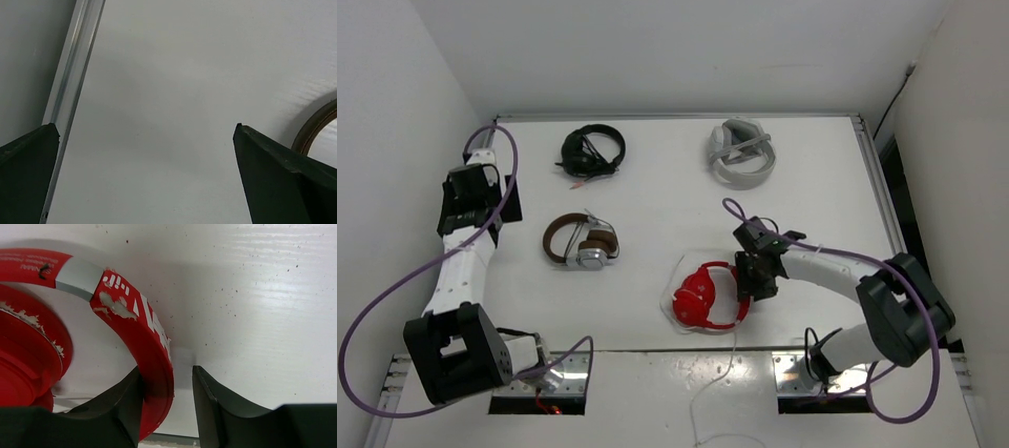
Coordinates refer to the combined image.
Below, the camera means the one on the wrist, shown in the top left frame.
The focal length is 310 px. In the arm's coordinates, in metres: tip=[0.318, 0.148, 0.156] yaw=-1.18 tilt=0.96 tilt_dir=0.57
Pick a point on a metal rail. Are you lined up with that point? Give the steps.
Metal rail: at (81, 38)
Going straight down, the gripper lands at: (189, 122)
Gap right in the picture ≈ -0.115 m
Gap up in the picture ≈ 0.089 m
Picture right, in the arm's axes = (cos(yaw), sin(yaw)) = (cos(-1.18), sin(-1.18)) = (0.381, -0.925)
Picture up, in the arm's axes = (-sin(yaw), cos(yaw)) = (0.925, 0.381)
Move = gap right · picture right + gap up · picture up = -0.115 · (0.381, -0.925) + 0.089 · (0.925, 0.381) = (0.039, 0.140) m
Goal = tip + move = (0.318, 0.148) + (0.039, 0.140) = (0.357, 0.288) m
Distance to move = √(0.039² + 0.140²) = 0.145 m
Lined up (within 0.02 m)? 0.145 ≥ 0.02, so no
